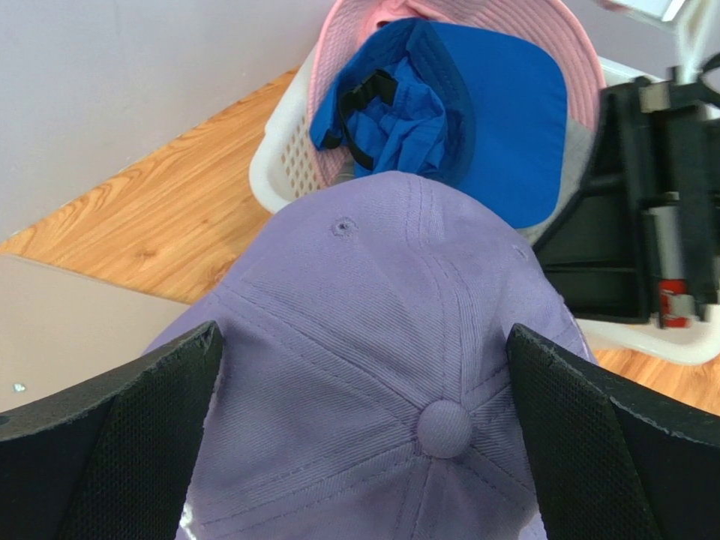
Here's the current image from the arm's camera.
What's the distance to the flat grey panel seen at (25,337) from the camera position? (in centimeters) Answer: approximately 37.4 centimetres
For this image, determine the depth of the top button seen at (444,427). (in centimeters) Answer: approximately 13.0 centimetres
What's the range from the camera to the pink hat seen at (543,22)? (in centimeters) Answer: approximately 39.7 centimetres
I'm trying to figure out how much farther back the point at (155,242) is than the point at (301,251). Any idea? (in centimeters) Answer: approximately 27.9 centimetres
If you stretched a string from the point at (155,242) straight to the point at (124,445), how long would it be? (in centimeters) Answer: approximately 36.7 centimetres
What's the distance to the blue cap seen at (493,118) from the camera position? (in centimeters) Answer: approximately 42.3 centimetres
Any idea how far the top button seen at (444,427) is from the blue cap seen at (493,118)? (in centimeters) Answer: approximately 35.3 centimetres
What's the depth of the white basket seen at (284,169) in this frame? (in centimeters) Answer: approximately 37.1 centimetres
